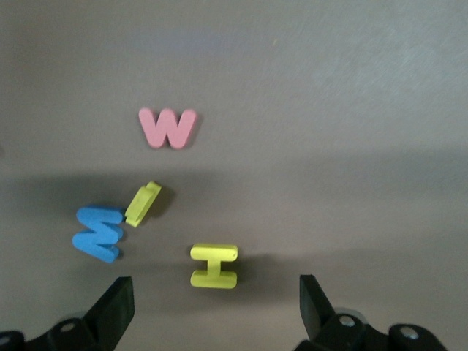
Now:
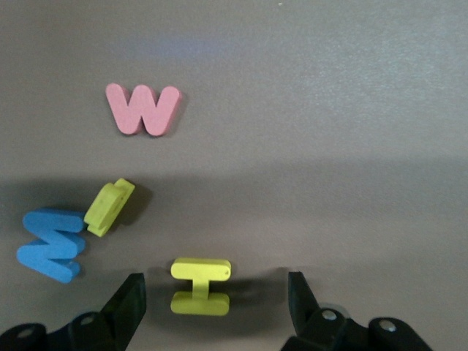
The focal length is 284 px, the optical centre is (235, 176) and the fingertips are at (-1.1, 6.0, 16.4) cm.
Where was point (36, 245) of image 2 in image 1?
[87, 233]
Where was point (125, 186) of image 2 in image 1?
[154, 188]
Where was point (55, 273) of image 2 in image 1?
[101, 255]
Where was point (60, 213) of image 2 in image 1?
[104, 209]
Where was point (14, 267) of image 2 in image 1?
[70, 250]
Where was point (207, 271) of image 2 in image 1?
[219, 254]
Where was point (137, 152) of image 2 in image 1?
[163, 161]
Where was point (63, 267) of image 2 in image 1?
[107, 250]
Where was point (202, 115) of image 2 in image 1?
[214, 131]
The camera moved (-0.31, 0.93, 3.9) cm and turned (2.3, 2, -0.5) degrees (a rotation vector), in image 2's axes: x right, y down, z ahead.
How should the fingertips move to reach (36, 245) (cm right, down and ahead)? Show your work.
Same point in image 1: (87, 233)
Lens distortion: small
With the camera's turn undone = (87, 233) rotated by (-2.3, -2, 0.5) degrees = (72, 245)
Disparity in x = 72 - 36 = 36 px
Pixels from centre = 72 - 235 = -163 px
Depth = (focal length * move right - pixels from centre * move ahead) / disparity = (284 * (-0.31) - (-163) * 3.9) / 36 = (-88.04 - (-635.7)) / 36 = 547.66 / 36 = 15.2 cm
Right of the camera = (x - centre x) * depth / focal length = (36 - 235) * 15.2 / 284 = -10.7 cm
Down from the camera = (y - centre y) * depth / focal length = (245 - 176) * 15.2 / 284 = 3.7 cm
Offset = (right, down, depth) - fingertips = (-10.7, 3.7, 15.2) - (-1.1, 6.0, 16.4) = (-9.6, -2.3, -1.2) cm
Would closing now pinch that exact spot? no
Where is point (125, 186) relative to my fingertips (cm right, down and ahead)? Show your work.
Same point in image 1: (154, 188)
Lens distortion: small
With the camera's turn undone = (154, 188) rotated by (-2.3, -2, 0.5) degrees = (143, 199)
Disparity in x = 143 - 125 = 18 px
Pixels from centre = 143 - 235 = -92 px
Depth = (focal length * move right - pixels from centre * move ahead) / disparity = (284 * (-0.31) - (-92) * 3.9) / 18 = (-88.04 - (-358.8)) / 18 = 270.76 / 18 = 15.0 cm
Right of the camera = (x - centre x) * depth / focal length = (125 - 235) * 15.0 / 284 = -5.8 cm
Down from the camera = (y - centre y) * depth / focal length = (186 - 176) * 15.0 / 284 = 0.5 cm
Offset = (right, down, depth) - fingertips = (-5.8, 0.5, 15.0) - (-1.1, 6.0, 16.4) = (-4.7, -5.5, -1.4) cm
Would closing now pinch that exact spot? no
